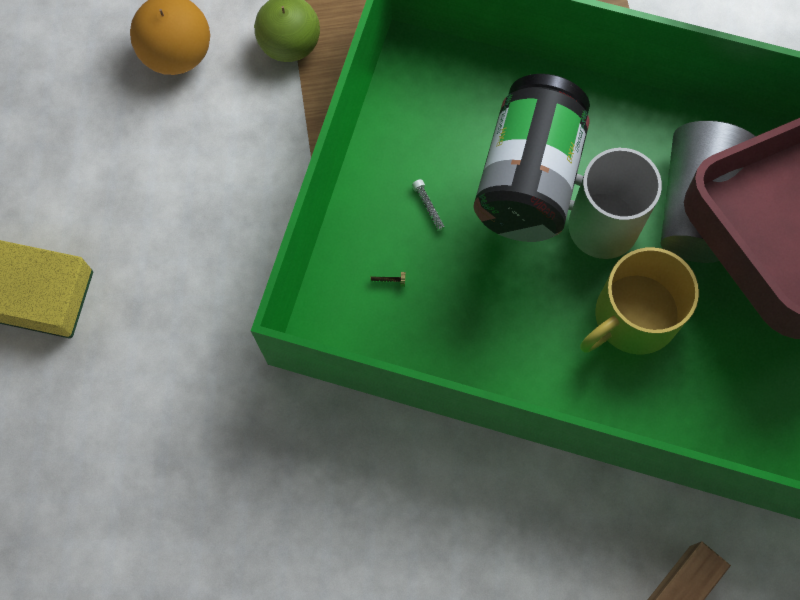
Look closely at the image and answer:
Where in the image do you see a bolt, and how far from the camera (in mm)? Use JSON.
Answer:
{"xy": [427, 203], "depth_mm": 1123}

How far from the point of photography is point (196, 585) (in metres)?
1.030

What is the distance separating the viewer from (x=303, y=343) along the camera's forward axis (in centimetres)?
97.0

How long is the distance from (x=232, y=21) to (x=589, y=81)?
1.258ft

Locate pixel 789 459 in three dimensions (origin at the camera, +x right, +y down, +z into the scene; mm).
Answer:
(363, 149, 1052)

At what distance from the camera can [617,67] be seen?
115.4 cm

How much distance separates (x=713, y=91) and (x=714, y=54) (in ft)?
0.224

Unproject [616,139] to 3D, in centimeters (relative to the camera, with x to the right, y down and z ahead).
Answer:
(22.1, -16.4, 115.1)

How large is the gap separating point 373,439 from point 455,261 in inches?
7.62

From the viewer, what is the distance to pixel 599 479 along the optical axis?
1054mm

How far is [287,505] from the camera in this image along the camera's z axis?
1.050 m

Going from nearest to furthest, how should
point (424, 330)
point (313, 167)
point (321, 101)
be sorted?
point (313, 167) < point (424, 330) < point (321, 101)

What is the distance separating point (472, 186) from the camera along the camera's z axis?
1138mm

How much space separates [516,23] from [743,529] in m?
0.536

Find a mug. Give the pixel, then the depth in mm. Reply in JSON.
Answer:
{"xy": [616, 194], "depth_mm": 1124}

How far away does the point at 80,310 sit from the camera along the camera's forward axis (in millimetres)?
1106

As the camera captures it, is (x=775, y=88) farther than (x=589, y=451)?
Yes

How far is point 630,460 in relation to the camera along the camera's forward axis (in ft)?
3.329

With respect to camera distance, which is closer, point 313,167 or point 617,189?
point 313,167
